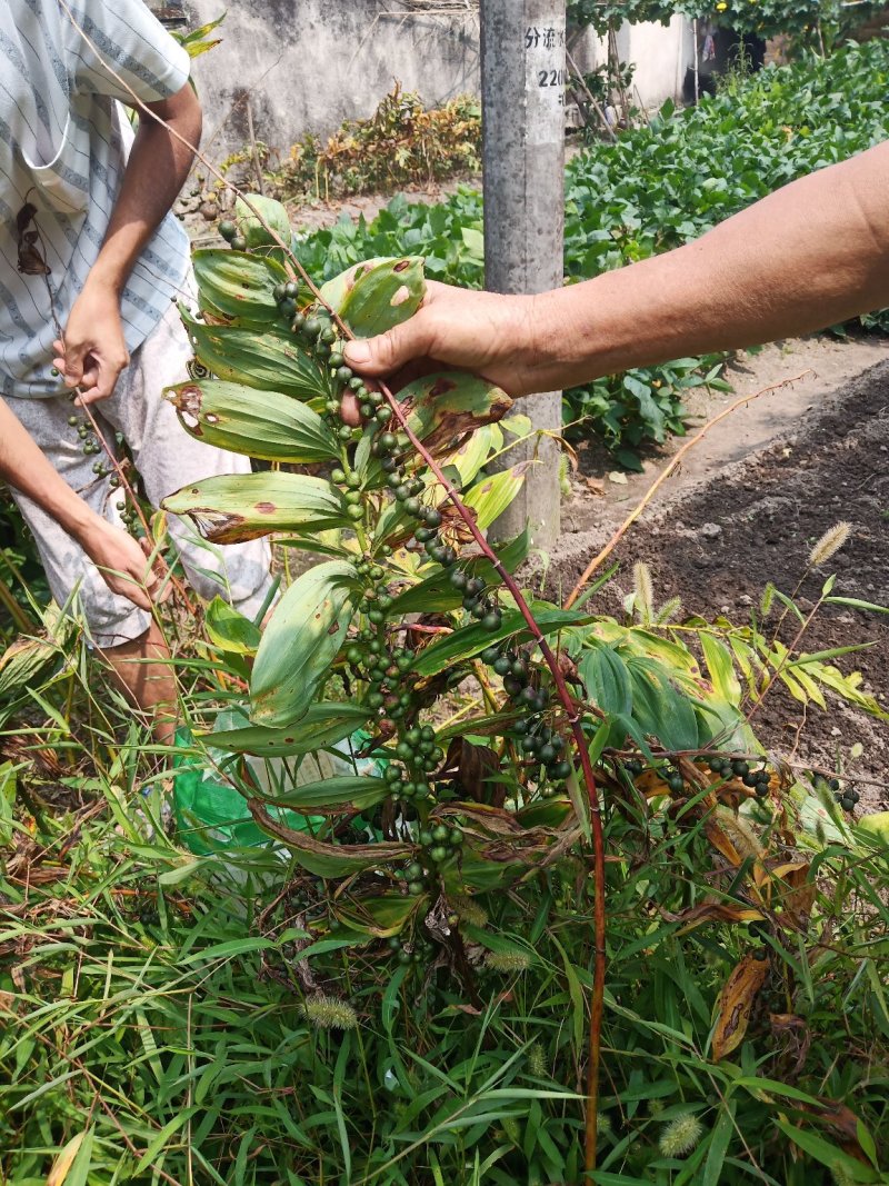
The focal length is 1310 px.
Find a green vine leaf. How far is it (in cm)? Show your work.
Pixel: (259, 505)
Edges: (161, 505), (343, 505)
Size in pixels = 343 - 161 = 182 px
Real size: about 14.0 cm
Depth = focal length * real size / size in pixels = 1310 * 14.0 / 182 = 100.8 cm
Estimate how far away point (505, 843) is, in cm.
102.1
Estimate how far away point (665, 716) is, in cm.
111.3
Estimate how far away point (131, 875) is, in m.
1.29
